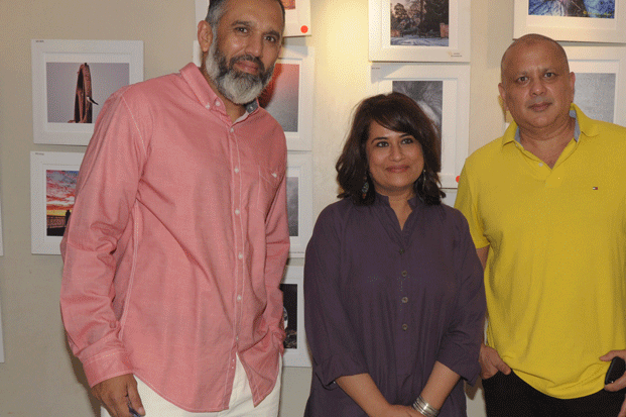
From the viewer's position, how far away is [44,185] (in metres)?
2.65

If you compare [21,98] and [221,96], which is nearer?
[221,96]

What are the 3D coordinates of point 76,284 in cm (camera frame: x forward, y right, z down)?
(164, -63, 20)

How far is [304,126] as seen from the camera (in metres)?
2.57

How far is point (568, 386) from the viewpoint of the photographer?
72.8 inches

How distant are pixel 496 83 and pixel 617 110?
52 centimetres

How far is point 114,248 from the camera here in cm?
172

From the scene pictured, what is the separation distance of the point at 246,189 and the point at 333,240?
314mm

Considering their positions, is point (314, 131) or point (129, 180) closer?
point (129, 180)

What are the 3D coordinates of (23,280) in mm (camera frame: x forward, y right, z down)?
(2697, -1252, 314)

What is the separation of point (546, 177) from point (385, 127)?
0.56 meters

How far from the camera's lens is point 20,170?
2.69 meters

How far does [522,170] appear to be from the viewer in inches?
78.5

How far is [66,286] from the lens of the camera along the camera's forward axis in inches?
65.4

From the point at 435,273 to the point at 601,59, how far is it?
4.34ft

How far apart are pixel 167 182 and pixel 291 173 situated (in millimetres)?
874

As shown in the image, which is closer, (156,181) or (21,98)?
(156,181)

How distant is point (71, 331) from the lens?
1.65 m

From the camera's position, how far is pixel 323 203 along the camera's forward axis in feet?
8.53

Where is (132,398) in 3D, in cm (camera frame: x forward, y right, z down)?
(165, -49, 51)

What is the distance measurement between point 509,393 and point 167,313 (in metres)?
1.14
